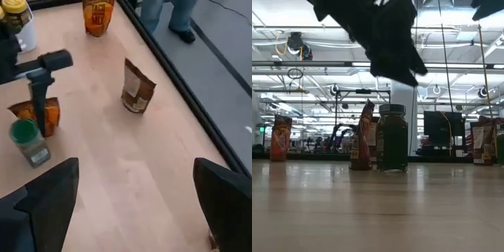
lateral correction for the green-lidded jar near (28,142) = left
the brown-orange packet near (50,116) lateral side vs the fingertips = left
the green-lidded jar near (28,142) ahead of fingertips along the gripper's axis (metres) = 0.215
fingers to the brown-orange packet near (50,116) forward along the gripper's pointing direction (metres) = 0.308
